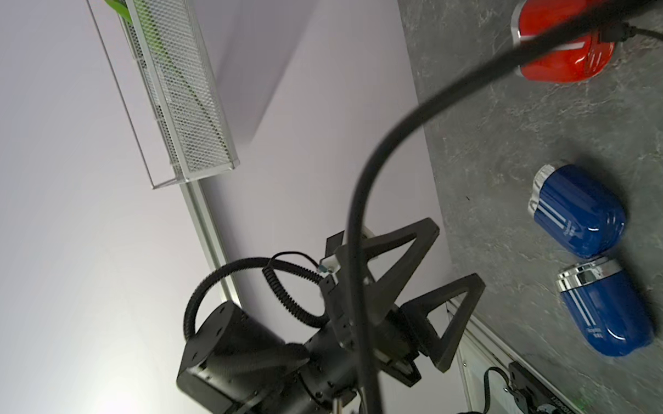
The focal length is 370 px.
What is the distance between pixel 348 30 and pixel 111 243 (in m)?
0.508

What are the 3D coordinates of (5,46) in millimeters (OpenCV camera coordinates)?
(-475, -216, 548)

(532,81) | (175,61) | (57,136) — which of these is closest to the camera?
(532,81)

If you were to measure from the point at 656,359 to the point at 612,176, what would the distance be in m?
0.134

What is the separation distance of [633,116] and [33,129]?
731 millimetres

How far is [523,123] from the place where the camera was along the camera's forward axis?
1.161 ft

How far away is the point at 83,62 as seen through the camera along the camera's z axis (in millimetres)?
565

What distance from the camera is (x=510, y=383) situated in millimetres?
511

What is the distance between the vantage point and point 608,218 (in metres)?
0.263

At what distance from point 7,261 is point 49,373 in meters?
0.195

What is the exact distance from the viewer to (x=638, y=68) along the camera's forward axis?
23.4 centimetres

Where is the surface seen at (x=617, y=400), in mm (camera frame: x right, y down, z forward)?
(260, 165, 327)

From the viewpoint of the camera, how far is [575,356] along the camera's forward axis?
1.208 ft

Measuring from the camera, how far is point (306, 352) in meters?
0.284

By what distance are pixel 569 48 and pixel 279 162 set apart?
1.498 ft

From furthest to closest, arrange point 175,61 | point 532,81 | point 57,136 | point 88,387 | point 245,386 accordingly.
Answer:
point 88,387 → point 57,136 → point 175,61 → point 532,81 → point 245,386

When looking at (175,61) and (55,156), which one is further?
(55,156)

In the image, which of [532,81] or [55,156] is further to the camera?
[55,156]

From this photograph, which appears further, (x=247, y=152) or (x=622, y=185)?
(x=247, y=152)

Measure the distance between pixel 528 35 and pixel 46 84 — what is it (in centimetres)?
64.2

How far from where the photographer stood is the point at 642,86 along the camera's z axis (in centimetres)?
23.4

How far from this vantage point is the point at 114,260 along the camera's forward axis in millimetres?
615

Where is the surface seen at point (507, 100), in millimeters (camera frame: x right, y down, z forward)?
(172, -96, 369)
